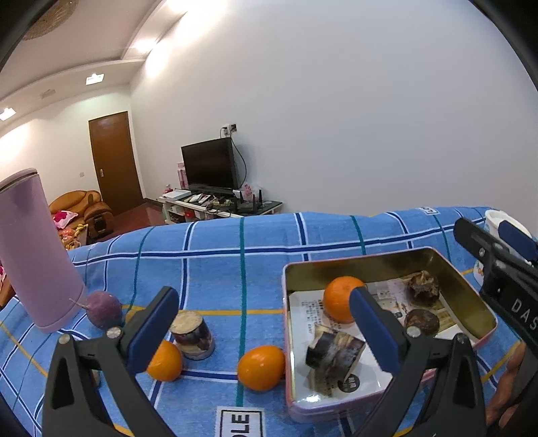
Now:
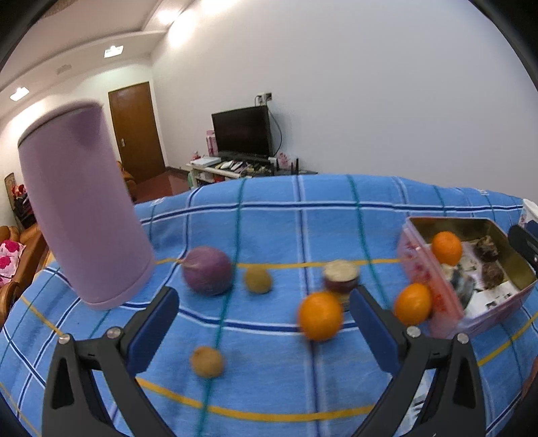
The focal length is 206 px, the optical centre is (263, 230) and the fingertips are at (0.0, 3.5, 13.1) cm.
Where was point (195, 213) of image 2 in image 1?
[111, 259]
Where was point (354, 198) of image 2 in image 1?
[240, 244]
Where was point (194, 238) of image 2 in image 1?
[109, 282]
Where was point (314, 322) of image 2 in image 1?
[151, 365]
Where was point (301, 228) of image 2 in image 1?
[185, 276]
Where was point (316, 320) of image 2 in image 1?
[152, 364]
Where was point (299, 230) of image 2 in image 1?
[183, 278]
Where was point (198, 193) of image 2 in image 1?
[116, 241]
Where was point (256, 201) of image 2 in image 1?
[151, 250]
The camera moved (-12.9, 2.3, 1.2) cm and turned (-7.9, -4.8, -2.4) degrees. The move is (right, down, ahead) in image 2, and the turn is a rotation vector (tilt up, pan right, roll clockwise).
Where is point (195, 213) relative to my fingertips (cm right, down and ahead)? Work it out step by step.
Same point in image 1: (111, 259)
Lens distortion: too large to triangulate
Estimated depth ~ 27.5 cm
Right of the camera ~ -9.4 cm
Down from the camera ~ -2.3 cm
Offset = (right, down, depth) - fingertips = (-9.4, -2.3, 27.5) - (0.0, 3.5, 13.1) = (-9.4, -5.8, 14.4) cm
Is that point where the fingertips would close? no
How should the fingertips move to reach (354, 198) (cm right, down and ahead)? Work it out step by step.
Same point in image 1: (240, 244)
Lens distortion: too large to triangulate
Estimated depth ~ 25.2 cm
Right of the camera ~ 12.1 cm
Down from the camera ~ -4.3 cm
Offset = (right, down, depth) - fingertips = (12.1, -4.3, 25.2) - (0.0, 3.5, 13.1) = (12.1, -7.8, 12.1) cm
Is that point where the fingertips would close? no
